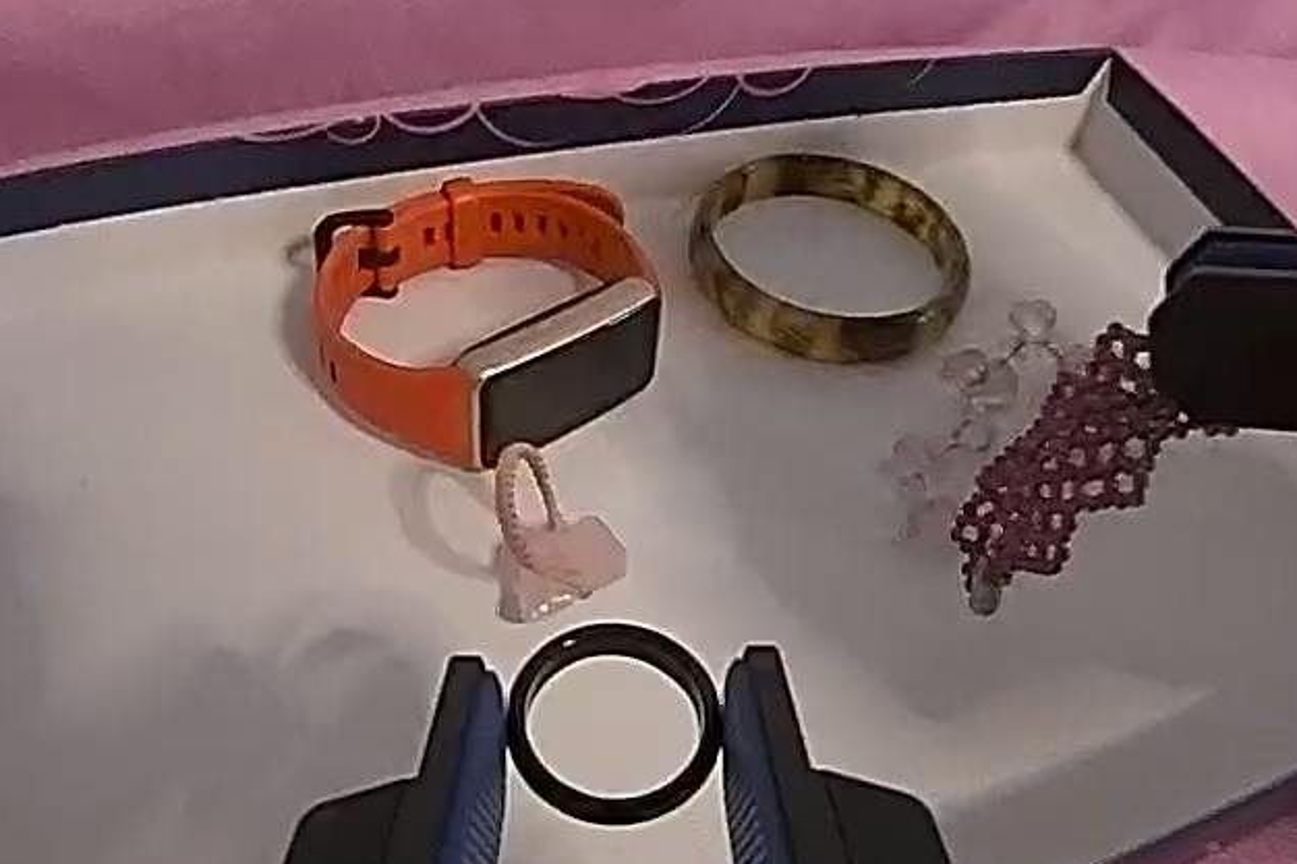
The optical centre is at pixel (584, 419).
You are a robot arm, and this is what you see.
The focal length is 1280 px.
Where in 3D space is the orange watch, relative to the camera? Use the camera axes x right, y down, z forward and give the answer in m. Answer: (-0.007, -0.001, 0.224)
